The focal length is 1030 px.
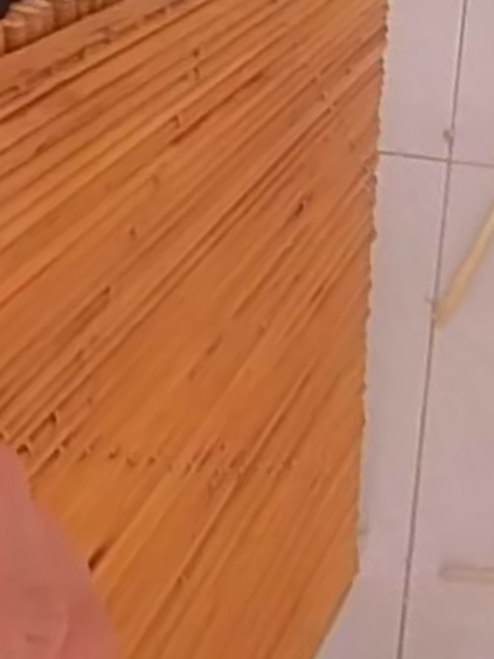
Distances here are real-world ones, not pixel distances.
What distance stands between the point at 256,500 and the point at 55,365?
21.7 centimetres

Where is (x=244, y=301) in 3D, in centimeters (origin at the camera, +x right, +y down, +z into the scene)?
(-0.1, -1.0, 37.9)

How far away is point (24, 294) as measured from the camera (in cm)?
22.9

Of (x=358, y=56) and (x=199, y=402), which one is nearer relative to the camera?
(x=199, y=402)

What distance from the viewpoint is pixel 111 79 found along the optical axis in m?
0.24

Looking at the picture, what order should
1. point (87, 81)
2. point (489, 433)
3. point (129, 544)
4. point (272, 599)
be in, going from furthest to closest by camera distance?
point (489, 433)
point (272, 599)
point (129, 544)
point (87, 81)

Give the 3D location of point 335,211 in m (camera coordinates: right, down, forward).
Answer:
(0.041, -0.054, 0.470)

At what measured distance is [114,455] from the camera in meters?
0.30

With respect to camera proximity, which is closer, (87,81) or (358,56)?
(87,81)

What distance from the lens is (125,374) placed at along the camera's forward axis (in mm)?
294

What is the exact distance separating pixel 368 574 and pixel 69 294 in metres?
0.46

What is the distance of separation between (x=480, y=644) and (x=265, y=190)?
38.8 cm

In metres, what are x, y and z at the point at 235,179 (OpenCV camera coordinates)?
(-0.004, -0.050, 0.341)

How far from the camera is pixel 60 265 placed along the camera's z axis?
0.790 feet

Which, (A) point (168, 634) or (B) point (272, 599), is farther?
(B) point (272, 599)

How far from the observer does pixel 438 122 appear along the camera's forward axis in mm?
771

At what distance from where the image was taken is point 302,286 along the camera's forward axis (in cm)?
44.8

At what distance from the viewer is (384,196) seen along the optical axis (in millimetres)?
750

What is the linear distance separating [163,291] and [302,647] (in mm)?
341

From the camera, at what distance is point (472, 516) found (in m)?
0.67

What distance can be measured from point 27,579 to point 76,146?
0.334 ft

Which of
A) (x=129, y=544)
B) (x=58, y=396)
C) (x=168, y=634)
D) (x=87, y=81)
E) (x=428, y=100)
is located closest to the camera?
(x=87, y=81)

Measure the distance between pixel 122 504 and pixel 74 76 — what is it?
0.447 ft
